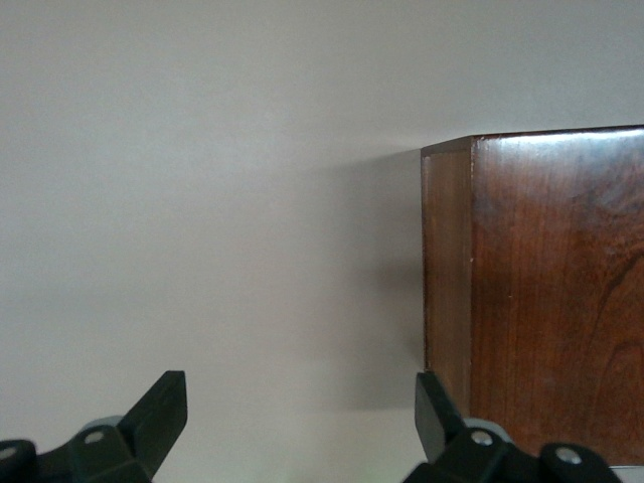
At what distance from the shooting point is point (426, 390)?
0.445ft

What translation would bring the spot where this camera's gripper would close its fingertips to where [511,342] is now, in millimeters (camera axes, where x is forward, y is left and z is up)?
(215, -192, -32)

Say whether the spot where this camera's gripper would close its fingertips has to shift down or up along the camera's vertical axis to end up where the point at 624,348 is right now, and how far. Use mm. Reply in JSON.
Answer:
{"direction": "down", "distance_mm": 38}

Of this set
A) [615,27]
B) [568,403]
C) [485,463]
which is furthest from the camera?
[615,27]

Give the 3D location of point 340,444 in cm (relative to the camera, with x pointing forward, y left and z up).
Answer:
(64.3, -2.6, -32.9)

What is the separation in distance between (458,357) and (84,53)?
0.633 metres

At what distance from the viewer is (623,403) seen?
15.22 inches

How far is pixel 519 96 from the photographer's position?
0.535 meters

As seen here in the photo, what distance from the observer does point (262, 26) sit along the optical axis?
52.9cm

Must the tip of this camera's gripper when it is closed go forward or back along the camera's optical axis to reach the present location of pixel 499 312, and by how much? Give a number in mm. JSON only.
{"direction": "forward", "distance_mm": 209}

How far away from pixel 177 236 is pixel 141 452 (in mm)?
532

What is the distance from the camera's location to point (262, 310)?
0.604 m

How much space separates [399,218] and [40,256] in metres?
0.553

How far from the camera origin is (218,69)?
0.541 metres

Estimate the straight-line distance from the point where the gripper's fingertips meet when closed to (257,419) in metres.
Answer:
0.534

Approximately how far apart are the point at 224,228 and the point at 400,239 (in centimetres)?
26.2

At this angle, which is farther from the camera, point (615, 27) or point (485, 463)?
point (615, 27)

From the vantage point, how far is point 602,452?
1.304ft

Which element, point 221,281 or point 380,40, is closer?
point 380,40

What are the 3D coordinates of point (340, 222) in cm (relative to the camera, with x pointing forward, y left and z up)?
(57.5, -2.3, 3.4)

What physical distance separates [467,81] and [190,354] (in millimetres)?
581

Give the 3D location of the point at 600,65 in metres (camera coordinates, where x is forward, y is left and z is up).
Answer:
(0.525, -0.374, 0.245)

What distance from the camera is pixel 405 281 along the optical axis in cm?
58.8

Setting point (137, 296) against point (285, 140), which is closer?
point (285, 140)

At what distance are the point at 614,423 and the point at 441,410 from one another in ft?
1.289

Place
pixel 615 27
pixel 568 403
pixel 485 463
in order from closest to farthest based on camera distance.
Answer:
1. pixel 485 463
2. pixel 568 403
3. pixel 615 27

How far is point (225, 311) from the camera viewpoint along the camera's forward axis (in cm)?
60.6
